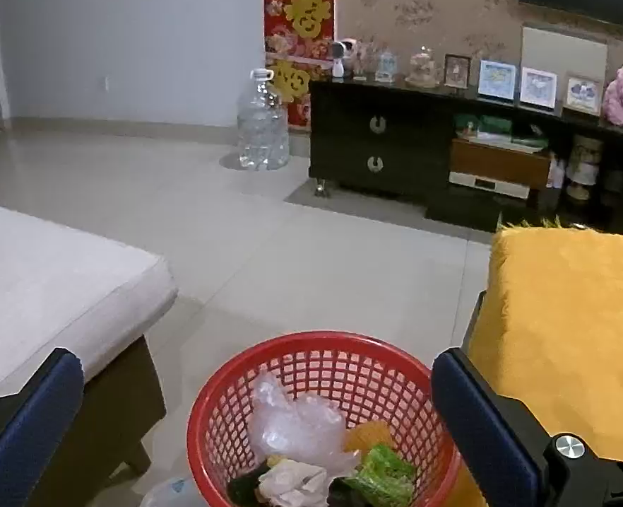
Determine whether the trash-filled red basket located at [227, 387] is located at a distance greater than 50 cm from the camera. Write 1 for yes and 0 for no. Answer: 0
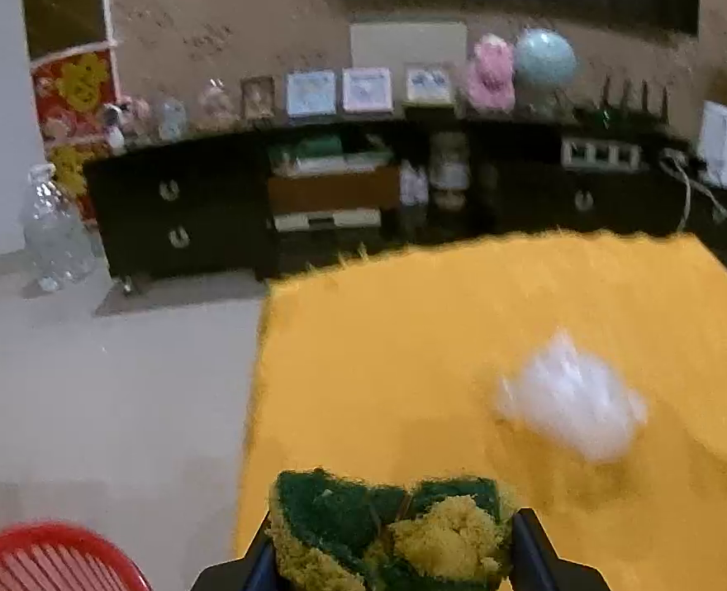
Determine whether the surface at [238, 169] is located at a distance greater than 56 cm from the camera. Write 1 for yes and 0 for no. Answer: 1
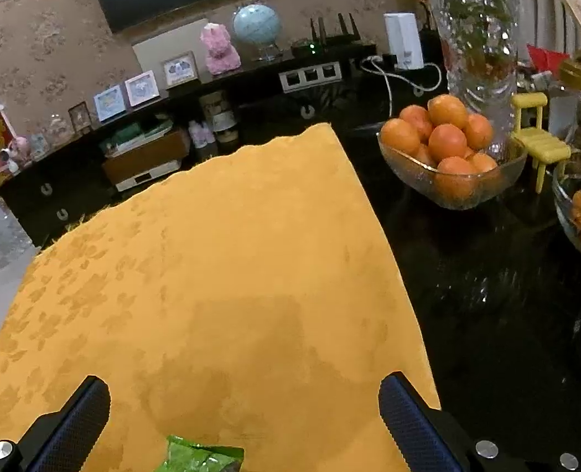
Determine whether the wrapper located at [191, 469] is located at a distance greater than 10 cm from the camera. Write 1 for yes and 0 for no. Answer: 1
